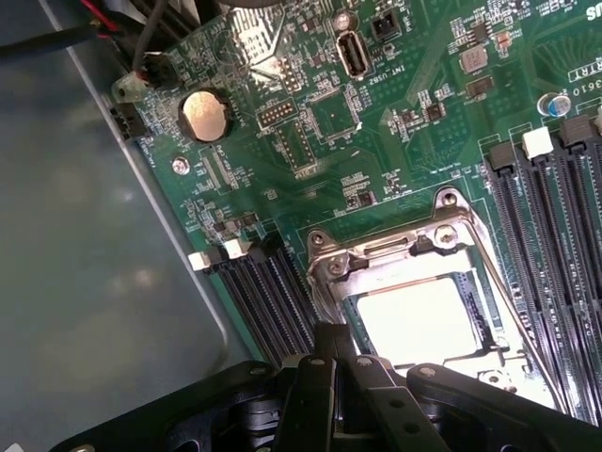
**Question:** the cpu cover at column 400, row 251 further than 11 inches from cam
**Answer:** No.

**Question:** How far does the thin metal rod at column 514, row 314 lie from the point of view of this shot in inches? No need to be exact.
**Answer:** 6 inches.

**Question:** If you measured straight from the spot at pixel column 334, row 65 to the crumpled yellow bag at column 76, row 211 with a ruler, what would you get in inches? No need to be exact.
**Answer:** Crumpled yellow bag not found.

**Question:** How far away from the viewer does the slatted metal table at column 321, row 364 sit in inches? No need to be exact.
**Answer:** No slatted metal table in this image.

